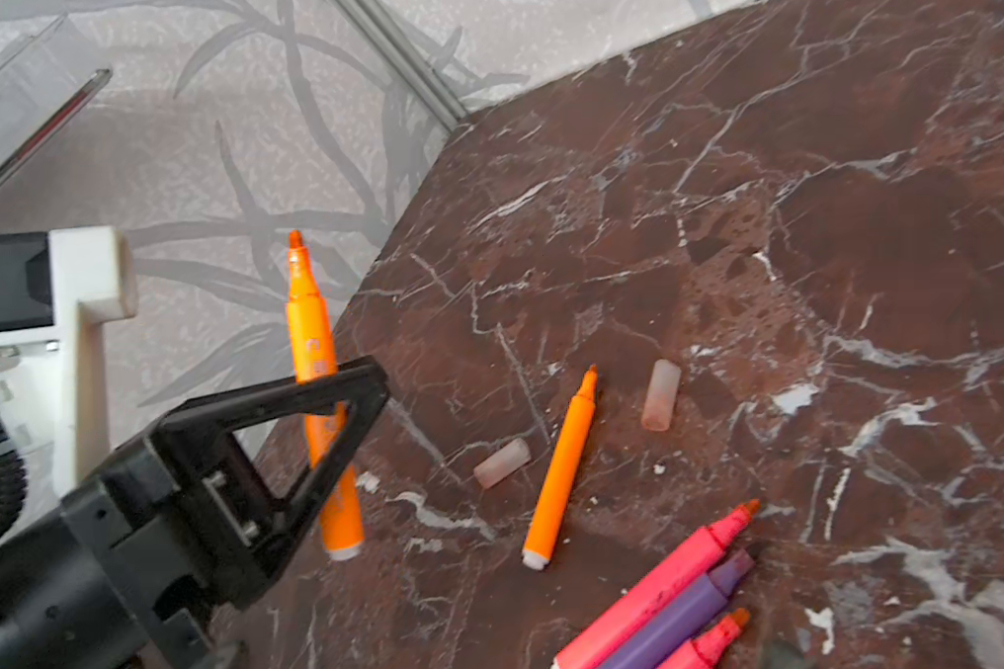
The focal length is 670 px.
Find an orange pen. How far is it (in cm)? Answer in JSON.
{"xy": [554, 495], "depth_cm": 38.5}
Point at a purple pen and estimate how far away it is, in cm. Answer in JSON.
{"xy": [700, 602], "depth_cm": 29.3}
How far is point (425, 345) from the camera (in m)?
0.609
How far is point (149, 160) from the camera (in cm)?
71.2
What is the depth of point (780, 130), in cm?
46.3
